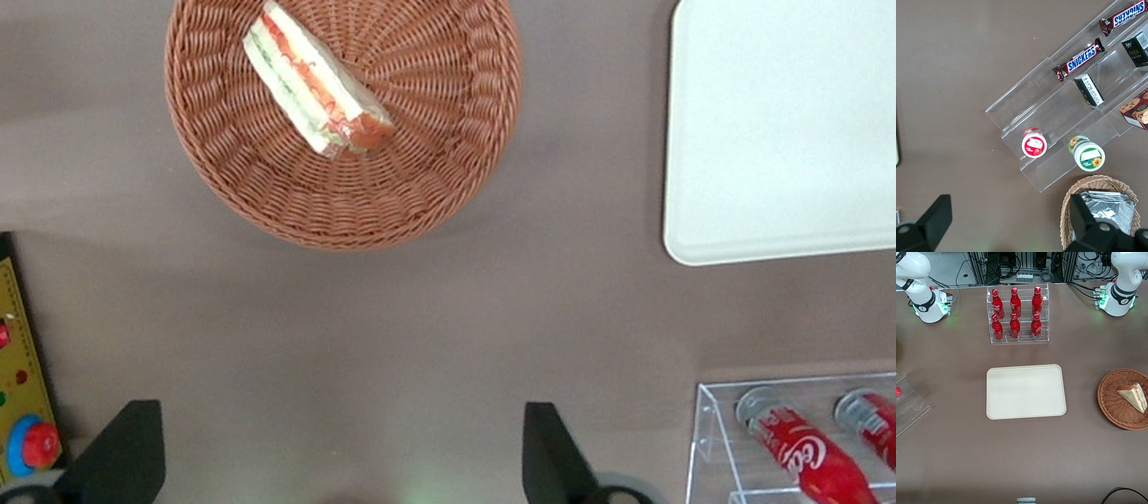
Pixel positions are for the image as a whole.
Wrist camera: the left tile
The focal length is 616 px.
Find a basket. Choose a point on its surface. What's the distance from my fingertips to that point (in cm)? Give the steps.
Where the fingertips would meet: at (348, 411), depth ~ 16.3 cm
Basket: at (429, 166), depth ~ 56.4 cm
Forward = object depth - fingertip depth = 56.4 - 16.3 = 40.1 cm
Right of the fingertips ~ 4.5 cm
Down from the fingertips ~ -9.6 cm
Distance = sqrt(forward**2 + right**2 + down**2) = sqrt(40.1**2 + 4.5**2 + (-9.6)**2) = 41.5 cm
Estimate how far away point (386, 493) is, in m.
0.70
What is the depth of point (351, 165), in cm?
56.9
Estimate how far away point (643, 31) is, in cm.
54.2
